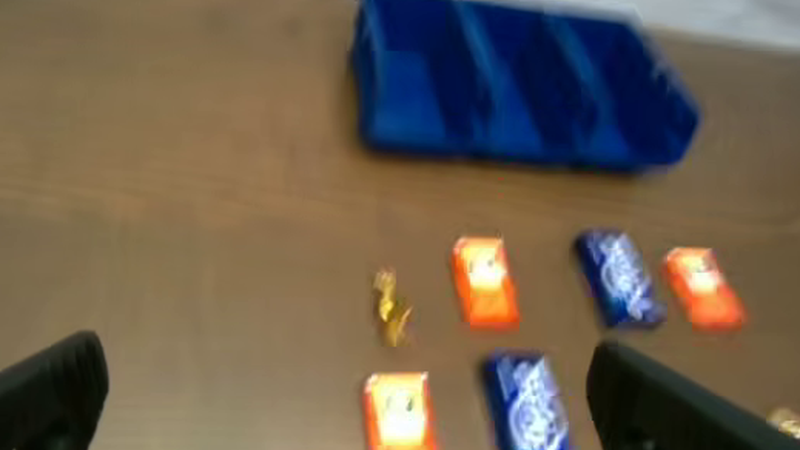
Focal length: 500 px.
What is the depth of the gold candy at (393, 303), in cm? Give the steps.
Actual size ≈ 5.3 cm
Edges: (389, 269), (398, 344)
Apparent size = √((398 - 389)² + (344 - 269)²) = 76 px
Depth = focal length · actual size / apparent size = 500 · 5.3 / 76 = 34.9 cm
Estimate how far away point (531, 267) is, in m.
0.385
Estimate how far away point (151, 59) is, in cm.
45.9
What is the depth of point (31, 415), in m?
0.080
